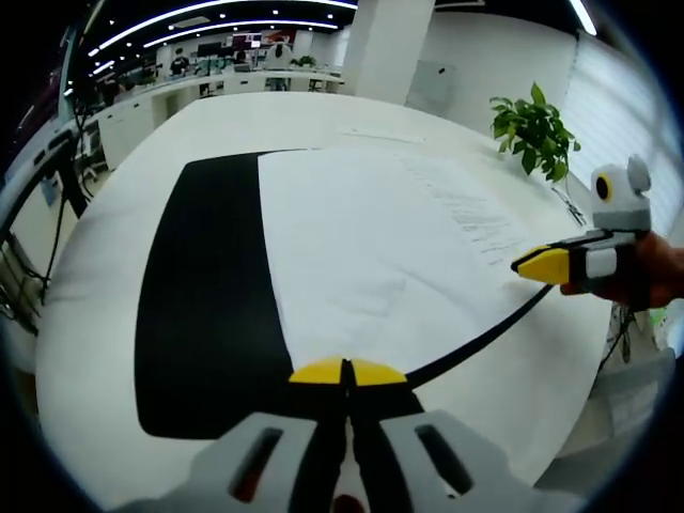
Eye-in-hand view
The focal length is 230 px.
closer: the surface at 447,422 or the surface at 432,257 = The surface at 447,422.
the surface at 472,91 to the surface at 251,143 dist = 2949 mm.
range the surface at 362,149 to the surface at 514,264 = 281 mm.
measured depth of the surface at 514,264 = 156 mm.
